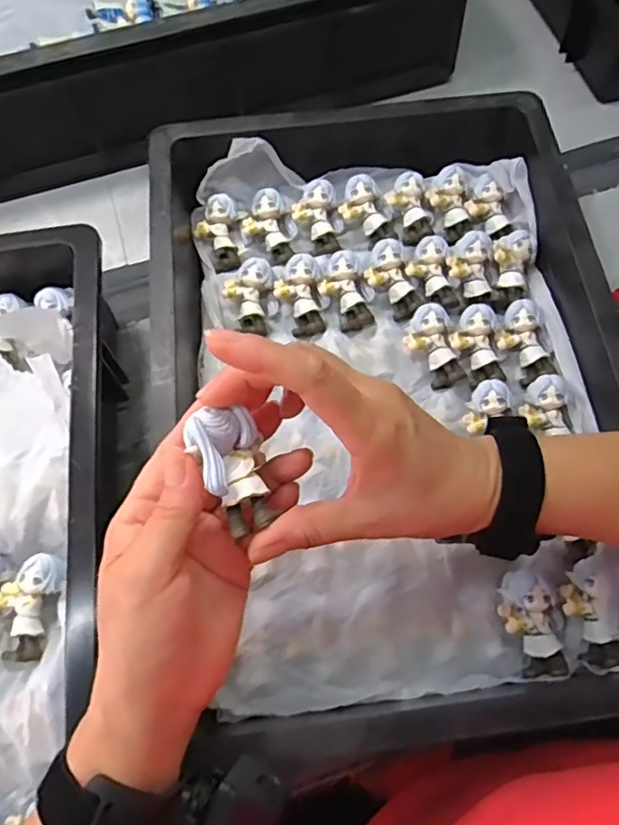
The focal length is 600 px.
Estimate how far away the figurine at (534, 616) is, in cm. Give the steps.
Endpoints: (520, 567), (543, 679)
Real size ~ 7.2 cm
Size in the image = sqrt((543 - 520)**2 + (679 - 567)**2) = 114 px
Depth = focal length * real size / size in the image = 600 * 7.2 / 114 = 37.9 cm
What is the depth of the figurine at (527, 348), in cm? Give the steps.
Endpoints: (511, 302), (534, 380)
Real size ~ 6.2 cm
Size in the image = sqrt((534 - 511)**2 + (380 - 302)**2) = 81 px
Depth = focal length * real size / size in the image = 600 * 6.2 / 81 = 45.9 cm
